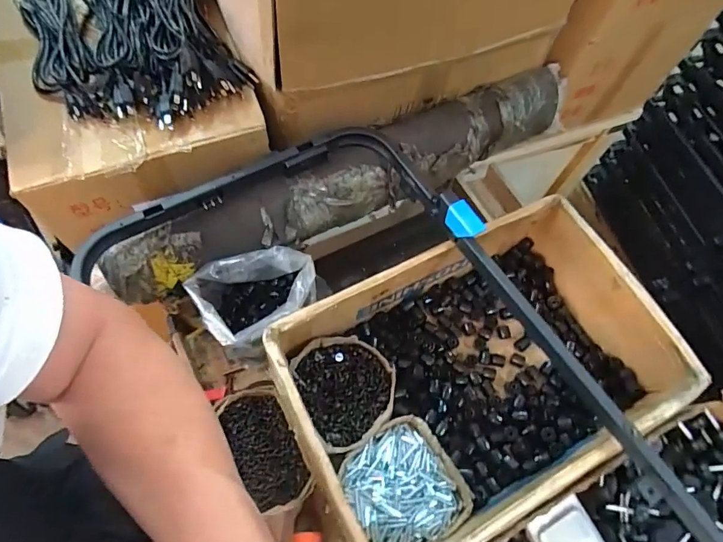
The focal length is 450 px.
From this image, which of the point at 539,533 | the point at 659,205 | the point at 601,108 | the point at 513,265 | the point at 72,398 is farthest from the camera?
the point at 659,205

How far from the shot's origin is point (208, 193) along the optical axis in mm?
641

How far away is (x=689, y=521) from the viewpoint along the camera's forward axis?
51.9cm

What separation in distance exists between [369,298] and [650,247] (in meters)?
1.421

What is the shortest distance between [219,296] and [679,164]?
1686mm

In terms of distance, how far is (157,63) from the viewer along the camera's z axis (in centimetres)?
66.2

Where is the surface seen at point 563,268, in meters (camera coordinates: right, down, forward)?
(0.348, -0.005, 0.791)

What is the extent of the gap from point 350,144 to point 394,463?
48.8 centimetres

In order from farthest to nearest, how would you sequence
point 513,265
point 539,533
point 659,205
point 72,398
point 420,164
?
point 659,205, point 513,265, point 420,164, point 539,533, point 72,398

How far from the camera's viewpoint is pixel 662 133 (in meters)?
1.577

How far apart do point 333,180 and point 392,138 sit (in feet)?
0.417

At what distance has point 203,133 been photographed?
648 millimetres

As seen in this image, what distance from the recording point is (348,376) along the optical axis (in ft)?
2.302

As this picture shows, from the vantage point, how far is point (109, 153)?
63.3 centimetres

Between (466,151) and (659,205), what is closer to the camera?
(466,151)

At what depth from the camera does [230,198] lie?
665mm

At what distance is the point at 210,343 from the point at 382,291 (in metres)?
0.344

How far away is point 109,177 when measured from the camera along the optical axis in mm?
611

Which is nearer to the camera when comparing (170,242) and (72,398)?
(72,398)

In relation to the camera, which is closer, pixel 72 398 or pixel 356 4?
pixel 72 398

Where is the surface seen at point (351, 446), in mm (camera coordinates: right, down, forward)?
(-15, 247, 640)

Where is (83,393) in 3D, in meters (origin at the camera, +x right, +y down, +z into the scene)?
(-0.202, 0.089, 0.326)

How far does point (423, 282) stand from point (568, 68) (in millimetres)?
480
